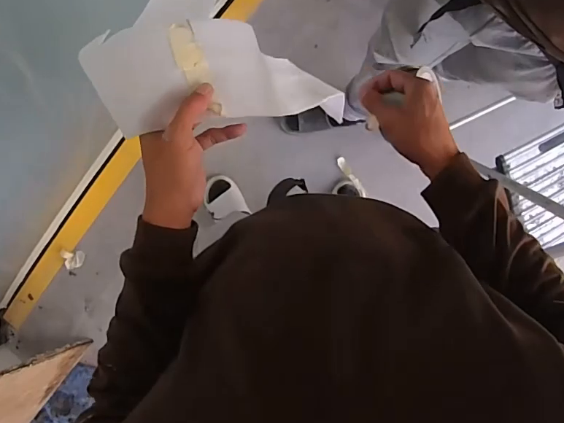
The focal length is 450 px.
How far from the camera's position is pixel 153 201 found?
39.4cm

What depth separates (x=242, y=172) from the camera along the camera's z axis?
134.0 cm

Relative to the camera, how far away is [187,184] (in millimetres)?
397

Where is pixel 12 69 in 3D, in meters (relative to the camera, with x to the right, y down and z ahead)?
(-0.439, -0.223, 0.609)

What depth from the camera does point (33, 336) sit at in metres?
1.448

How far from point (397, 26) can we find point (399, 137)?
458 millimetres

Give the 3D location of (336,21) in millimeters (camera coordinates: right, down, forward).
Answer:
(184, -592, 1324)

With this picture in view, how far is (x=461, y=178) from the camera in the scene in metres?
0.404

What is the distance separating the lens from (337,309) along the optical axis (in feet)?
0.950

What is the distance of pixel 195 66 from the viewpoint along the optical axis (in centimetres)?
39.4

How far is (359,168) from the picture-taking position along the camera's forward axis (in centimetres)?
136.5

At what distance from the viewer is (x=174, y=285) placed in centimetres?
42.3

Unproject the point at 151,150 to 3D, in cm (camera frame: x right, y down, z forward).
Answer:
(-11.7, -5.4, 38.8)
